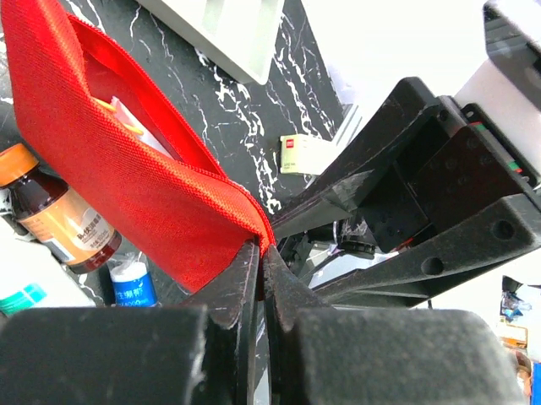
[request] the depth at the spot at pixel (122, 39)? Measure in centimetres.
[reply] 29.9 cm
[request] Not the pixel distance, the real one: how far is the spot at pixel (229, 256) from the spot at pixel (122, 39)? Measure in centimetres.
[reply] 25.6 cm
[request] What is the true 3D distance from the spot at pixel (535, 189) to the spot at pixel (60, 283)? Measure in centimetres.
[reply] 28.4 cm
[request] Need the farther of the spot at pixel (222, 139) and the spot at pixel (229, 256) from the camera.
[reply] The spot at pixel (222, 139)
